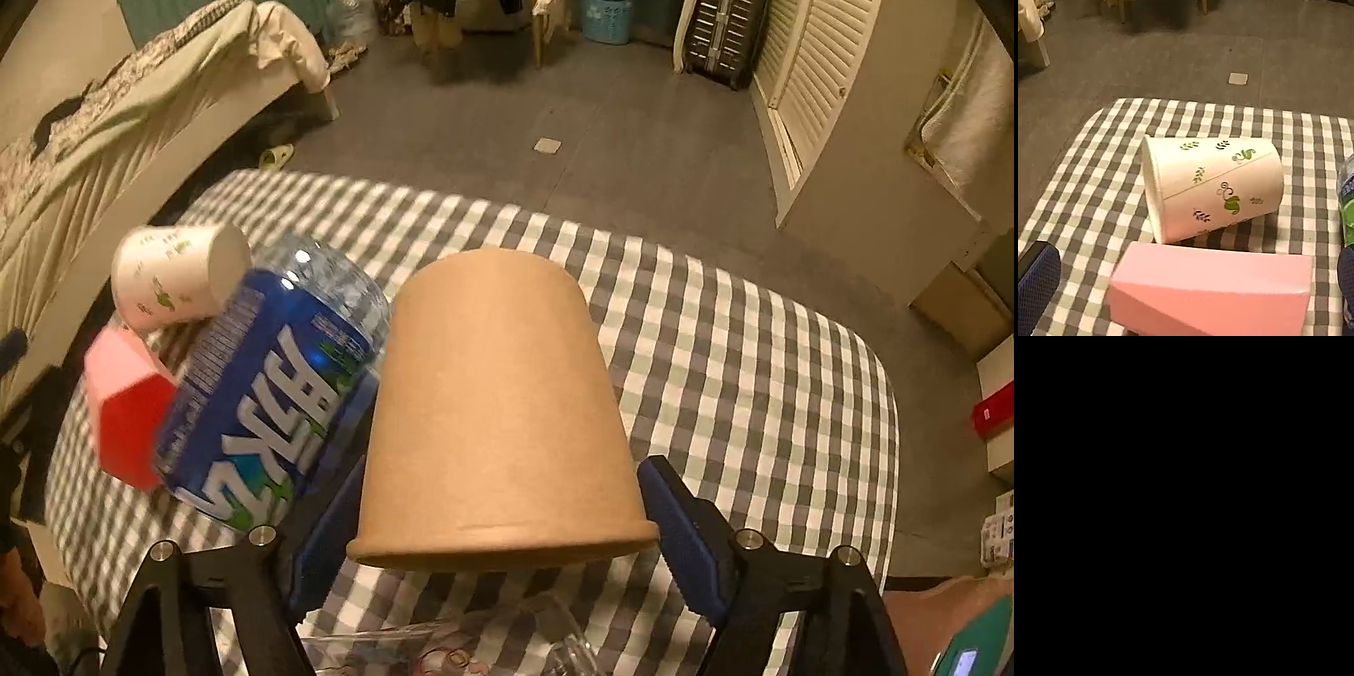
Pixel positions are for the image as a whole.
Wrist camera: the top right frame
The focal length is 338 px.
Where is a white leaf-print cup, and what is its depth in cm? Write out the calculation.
Location: (1216, 185)
Opposite edges: (1212, 137), (1212, 230)
Apparent size = 230 - 137 = 93 px
Real size ~ 5.6 cm
Distance = focal length * real size / apparent size = 338 * 5.6 / 93 = 20.4 cm
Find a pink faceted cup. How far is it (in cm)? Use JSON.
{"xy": [1211, 311], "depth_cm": 13.5}
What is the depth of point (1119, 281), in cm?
15.3
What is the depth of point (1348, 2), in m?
1.95
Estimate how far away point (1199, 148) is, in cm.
19.7
